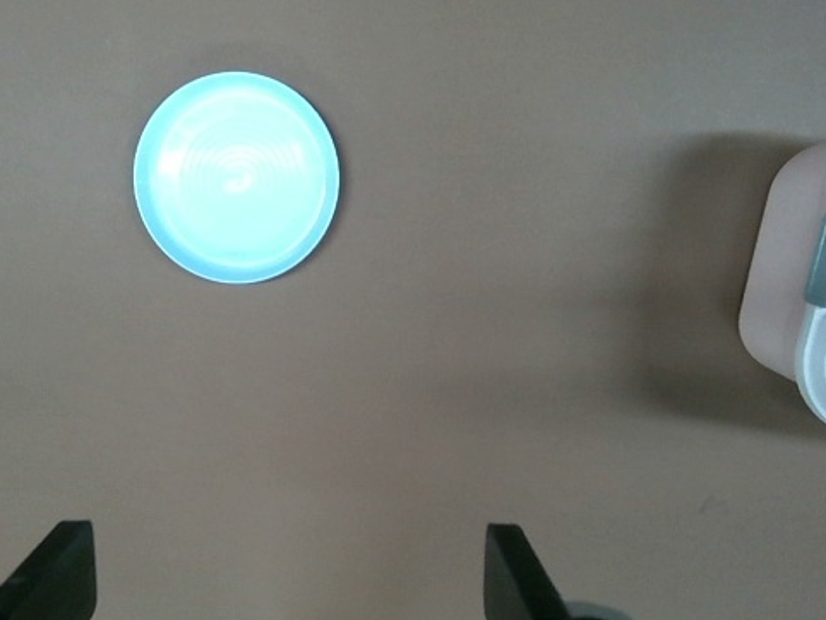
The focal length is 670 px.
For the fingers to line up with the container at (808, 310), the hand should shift 13.1 inches to the right.
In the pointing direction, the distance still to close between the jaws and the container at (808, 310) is 11.3 inches.
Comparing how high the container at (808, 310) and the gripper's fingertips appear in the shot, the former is higher.
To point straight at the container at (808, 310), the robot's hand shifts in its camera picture up.
